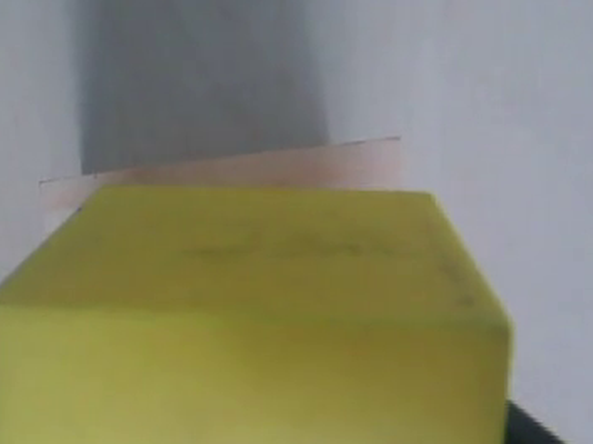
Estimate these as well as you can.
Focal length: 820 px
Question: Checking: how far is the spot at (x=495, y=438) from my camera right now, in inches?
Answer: About 3.3 in.

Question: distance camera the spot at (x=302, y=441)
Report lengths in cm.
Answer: Somewhere near 8.2 cm.

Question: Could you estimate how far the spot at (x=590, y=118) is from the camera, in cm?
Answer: Looks like 27.5 cm.

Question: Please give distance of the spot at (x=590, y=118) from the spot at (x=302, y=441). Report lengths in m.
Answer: That's roughly 0.222 m.

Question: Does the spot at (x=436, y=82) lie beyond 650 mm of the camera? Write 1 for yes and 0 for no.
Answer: 0

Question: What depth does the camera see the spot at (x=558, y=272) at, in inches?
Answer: 10.9 in or so.

